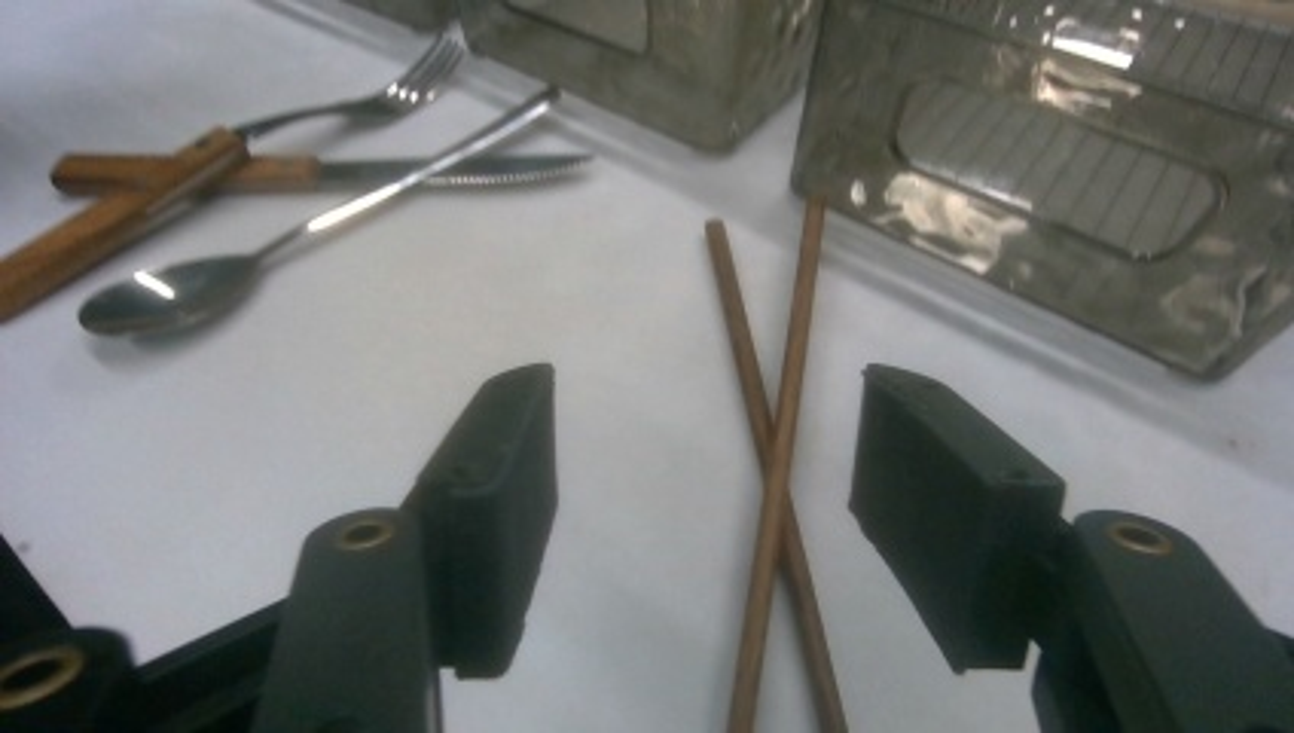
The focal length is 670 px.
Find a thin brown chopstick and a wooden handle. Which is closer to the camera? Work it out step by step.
Thin brown chopstick: at (791, 560), depth: about 16.3 cm
Wooden handle: at (102, 230), depth: about 22.2 cm
Compare the depths: 16.3 < 22.2
Answer: thin brown chopstick
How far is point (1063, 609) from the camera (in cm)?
6.5
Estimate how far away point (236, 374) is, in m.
0.201
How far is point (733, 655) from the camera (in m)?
0.152
